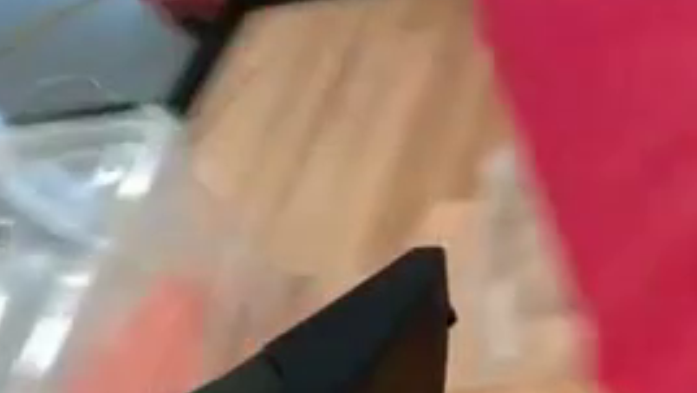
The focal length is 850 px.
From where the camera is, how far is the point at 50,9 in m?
2.992

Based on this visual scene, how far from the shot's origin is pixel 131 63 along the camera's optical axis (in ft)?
8.167

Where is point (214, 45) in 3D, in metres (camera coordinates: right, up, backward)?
(-0.119, 0.141, -0.813)

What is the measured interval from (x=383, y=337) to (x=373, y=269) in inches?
18.53

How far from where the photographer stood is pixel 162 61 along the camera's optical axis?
2.410m

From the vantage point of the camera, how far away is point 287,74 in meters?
0.731

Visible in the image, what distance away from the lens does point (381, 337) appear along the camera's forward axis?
80 millimetres

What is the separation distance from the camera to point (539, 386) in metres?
0.439

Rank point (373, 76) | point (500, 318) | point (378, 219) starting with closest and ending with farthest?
point (500, 318), point (378, 219), point (373, 76)

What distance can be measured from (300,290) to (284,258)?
3.3 centimetres

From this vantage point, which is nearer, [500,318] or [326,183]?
[500,318]

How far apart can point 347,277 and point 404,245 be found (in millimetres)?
42

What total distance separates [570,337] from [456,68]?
9.88 inches

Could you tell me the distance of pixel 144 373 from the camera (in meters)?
0.476

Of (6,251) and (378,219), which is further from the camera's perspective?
(378,219)

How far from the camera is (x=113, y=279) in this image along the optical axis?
1.440 ft

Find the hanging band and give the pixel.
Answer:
(620, 63)

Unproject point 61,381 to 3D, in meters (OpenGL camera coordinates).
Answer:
(-0.125, -0.082, -0.415)
